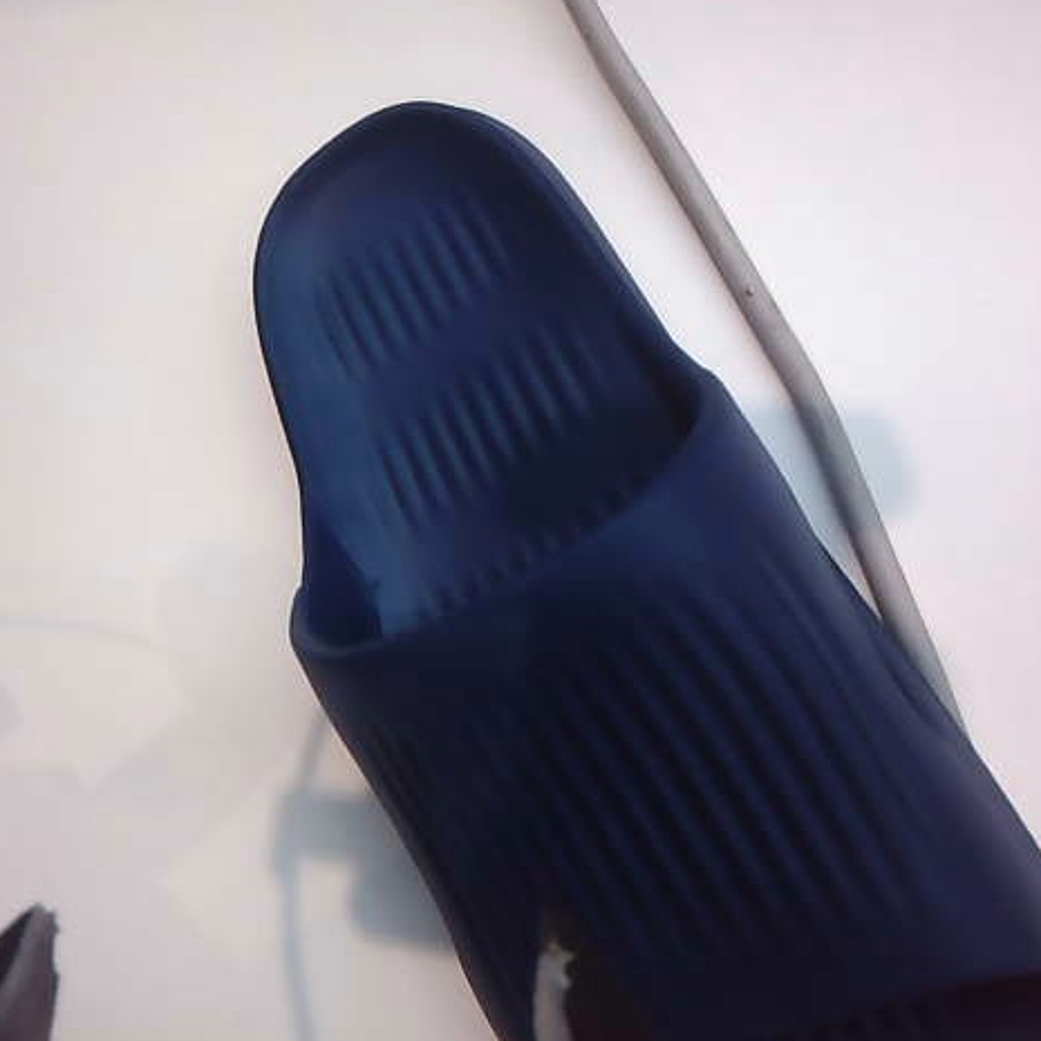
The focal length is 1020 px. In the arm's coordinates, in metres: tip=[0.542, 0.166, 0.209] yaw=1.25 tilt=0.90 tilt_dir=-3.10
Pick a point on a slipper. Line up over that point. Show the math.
Slipper: at (654, 755)
Going straight down, the gripper lands at: (569, 874)
Offset right in the image ≈ 0.016 m
Offset up in the image ≈ 0.020 m
Image right, in the arm's axes = (cos(yaw), sin(yaw)) = (cos(1.25), sin(1.25)) = (0.315, 0.949)
Image up, in the arm's axes = (-sin(yaw), cos(yaw)) = (-0.949, 0.315)
Move = offset right × image right + offset up × image up = 0.016 × (0.315, 0.949) + 0.020 × (-0.949, 0.315) = (-0.014, 0.021) m
New position = tip + move = (0.542, 0.166) + (-0.014, 0.021) = (0.528, 0.187) m
Length of the move = √((-0.014)² + 0.021²) = 0.025 m
Lined up to begin with (within 0.02 m)? 0.025 ≥ 0.02, so no
